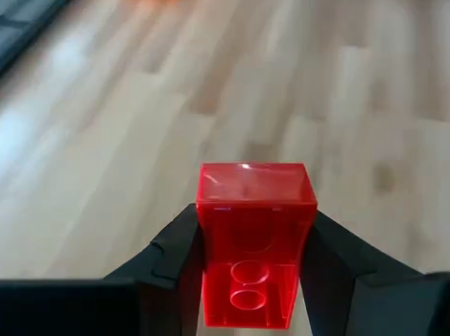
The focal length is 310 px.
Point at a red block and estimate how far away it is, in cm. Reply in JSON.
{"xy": [255, 196], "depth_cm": 8.7}
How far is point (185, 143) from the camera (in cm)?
34.7
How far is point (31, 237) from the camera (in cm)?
29.5
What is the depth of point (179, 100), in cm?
37.7
